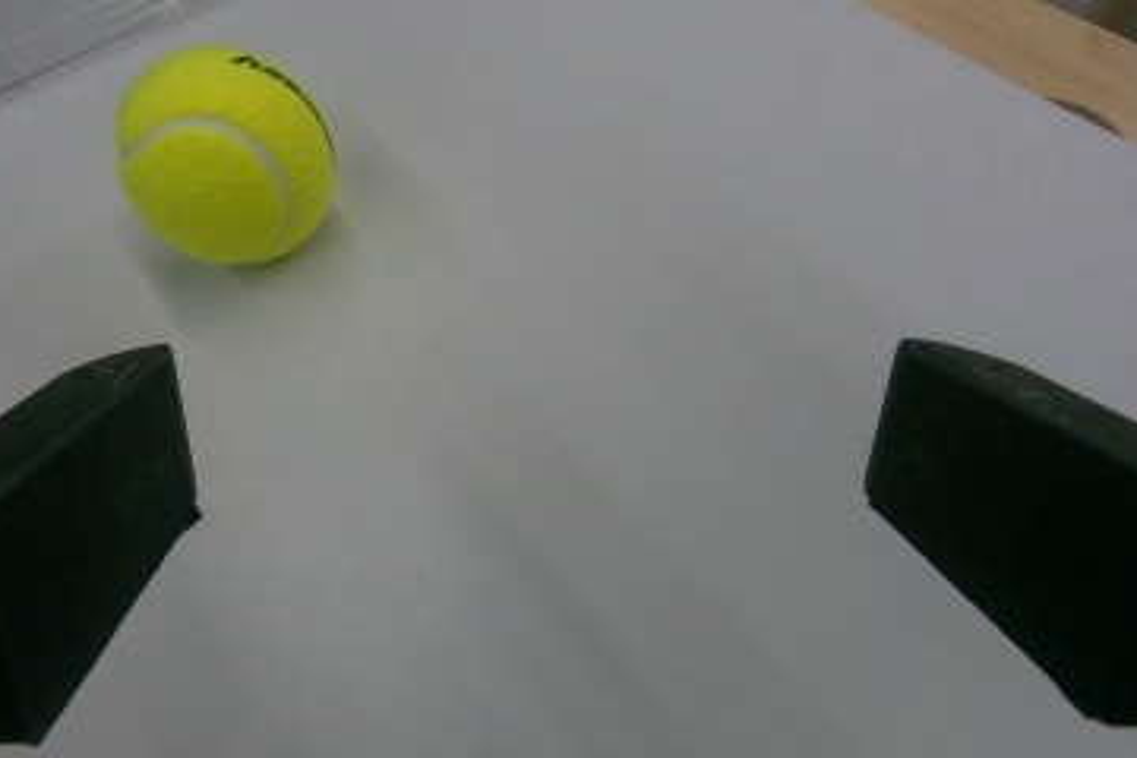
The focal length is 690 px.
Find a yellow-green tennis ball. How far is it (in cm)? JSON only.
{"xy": [225, 153], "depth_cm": 19.2}
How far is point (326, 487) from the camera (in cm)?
20.0
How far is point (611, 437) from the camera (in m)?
0.204
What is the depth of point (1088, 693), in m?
0.064
